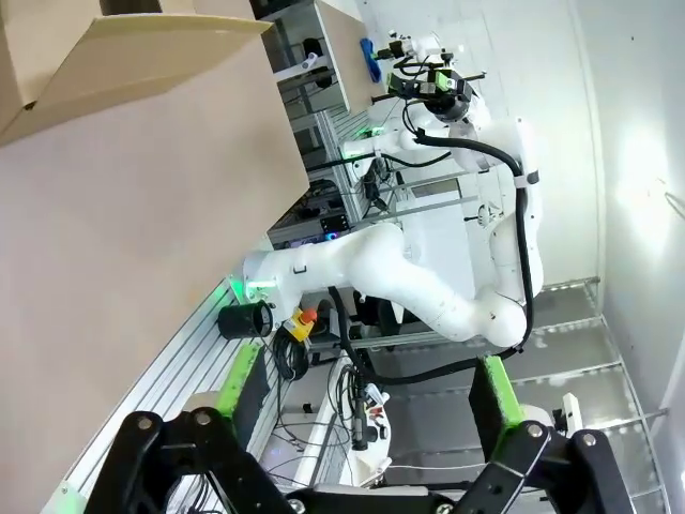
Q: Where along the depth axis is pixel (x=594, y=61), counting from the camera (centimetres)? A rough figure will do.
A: 245 centimetres.
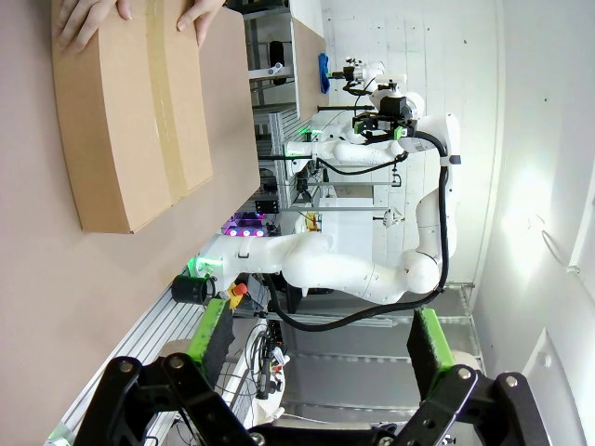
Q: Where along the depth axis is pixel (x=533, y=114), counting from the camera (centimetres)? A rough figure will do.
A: 232 centimetres.
